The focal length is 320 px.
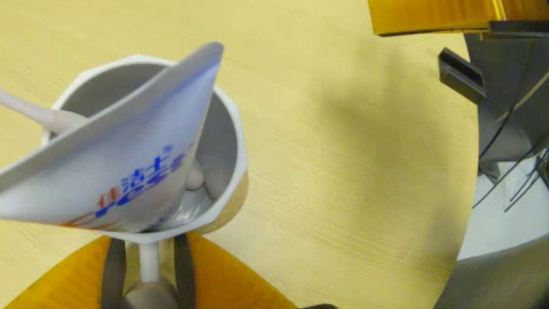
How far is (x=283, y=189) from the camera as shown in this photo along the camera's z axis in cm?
21.8

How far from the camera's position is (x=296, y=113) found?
0.790 ft

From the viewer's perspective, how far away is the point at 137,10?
23.2 cm

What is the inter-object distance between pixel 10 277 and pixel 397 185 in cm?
29.4

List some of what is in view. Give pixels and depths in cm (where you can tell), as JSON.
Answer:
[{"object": "wooden table", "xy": [325, 71], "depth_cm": 26.5}, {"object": "white toothpaste tube", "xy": [110, 159]}, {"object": "white cup", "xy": [219, 142]}]

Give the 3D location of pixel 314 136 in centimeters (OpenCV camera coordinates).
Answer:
(3.1, -1.5, 23.9)

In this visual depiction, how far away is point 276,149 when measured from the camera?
0.742 feet

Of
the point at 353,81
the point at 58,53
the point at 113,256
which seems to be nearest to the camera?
the point at 113,256

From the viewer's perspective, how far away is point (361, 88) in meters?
0.270

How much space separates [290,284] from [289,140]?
11.6cm

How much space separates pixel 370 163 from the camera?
246 millimetres

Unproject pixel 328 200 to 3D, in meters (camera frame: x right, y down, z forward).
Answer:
(0.041, 0.038, 0.225)

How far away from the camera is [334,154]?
239 millimetres

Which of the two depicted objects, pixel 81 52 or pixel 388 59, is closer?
pixel 81 52

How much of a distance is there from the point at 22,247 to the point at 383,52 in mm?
366

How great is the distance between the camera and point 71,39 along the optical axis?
20.2 centimetres

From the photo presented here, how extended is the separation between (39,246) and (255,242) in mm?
141

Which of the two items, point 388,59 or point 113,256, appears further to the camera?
point 388,59
